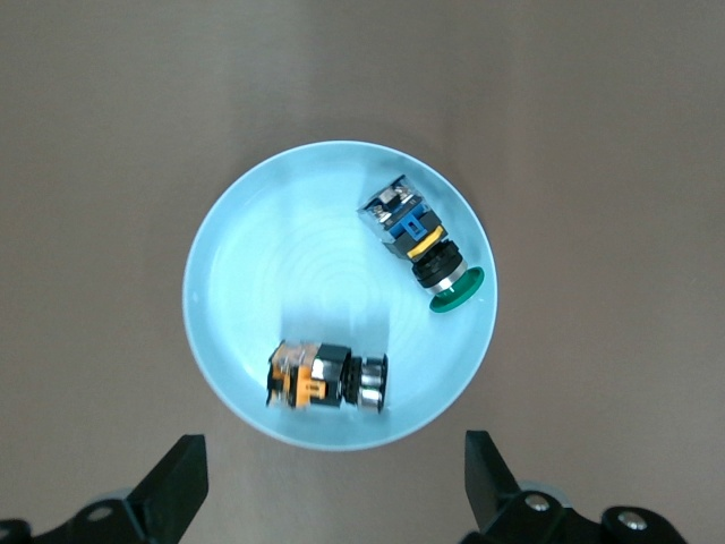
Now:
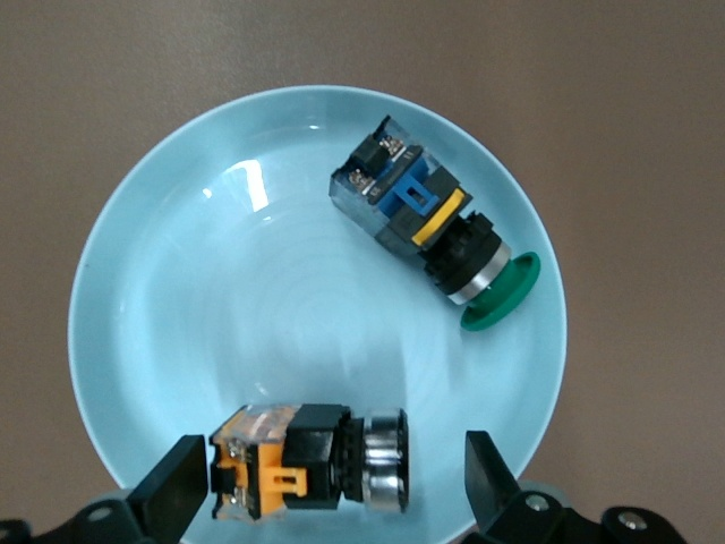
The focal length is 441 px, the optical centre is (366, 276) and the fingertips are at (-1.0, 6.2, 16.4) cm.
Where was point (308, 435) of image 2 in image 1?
[327, 363]
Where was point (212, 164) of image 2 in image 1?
[282, 181]
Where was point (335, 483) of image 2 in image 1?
[341, 392]
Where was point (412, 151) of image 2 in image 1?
[415, 199]
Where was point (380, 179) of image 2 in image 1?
[393, 214]
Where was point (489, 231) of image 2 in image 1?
[456, 253]
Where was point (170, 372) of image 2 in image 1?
[238, 311]
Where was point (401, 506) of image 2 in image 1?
[378, 410]
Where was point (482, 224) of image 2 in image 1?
[451, 248]
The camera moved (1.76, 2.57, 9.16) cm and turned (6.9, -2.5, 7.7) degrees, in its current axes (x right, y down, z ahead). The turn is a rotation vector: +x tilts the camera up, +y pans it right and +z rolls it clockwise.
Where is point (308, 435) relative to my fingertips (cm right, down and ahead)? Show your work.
Same point in image 1: (327, 363)
Lens distortion: small
Without the rotation = (327, 363) rotated by (-6.9, 2.5, -7.7) degrees = (361, 423)
Disparity in x = 361 - 308 = 53 px
Pixels from centre = 361 - 366 = -5 px
Depth = (focal length * move right - pixels from centre * move ahead) / disparity = (441 * 1.76 - (-5) * 9.16) / 53 = (776.16 - (-45.8)) / 53 = 821.96 / 53 = 15.5 cm
Right of the camera = (x - centre x) * depth / focal length = (308 - 366) * 15.5 / 441 = -2.0 cm
Down from the camera = (y - centre y) * depth / focal length = (435 - 276) * 15.5 / 441 = 5.6 cm
From the fingertips = (right, down, depth) - fingertips = (-2.0, 5.6, 15.5) - (-1.0, 6.2, 16.4) = (-1.0, -0.6, -0.9) cm
Would closing now pinch that exact spot? yes
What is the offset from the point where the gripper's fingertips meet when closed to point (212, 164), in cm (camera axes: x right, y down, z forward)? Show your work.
Same point in image 1: (282, 181)
Lens distortion: small
Without the rotation = (282, 181) rotated by (-6.9, 2.5, -7.7) degrees = (295, 246)
Disparity in x = 295 - 212 = 83 px
Pixels from centre = 295 - 366 = -71 px
Depth = (focal length * move right - pixels from centre * move ahead) / disparity = (441 * 1.76 - (-71) * 9.16) / 83 = (776.16 - (-650.36)) / 83 = 1426.52 / 83 = 17.2 cm
Right of the camera = (x - centre x) * depth / focal length = (212 - 366) * 17.2 / 441 = -6.0 cm
Down from the camera = (y - centre y) * depth / focal length = (164 - 276) * 17.2 / 441 = -4.4 cm
From the fingertips = (right, down, depth) - fingertips = (-6.0, -4.4, 17.2) - (-1.0, 6.2, 16.4) = (-5.0, -10.6, 0.8) cm
Would closing now pinch that exact spot? no
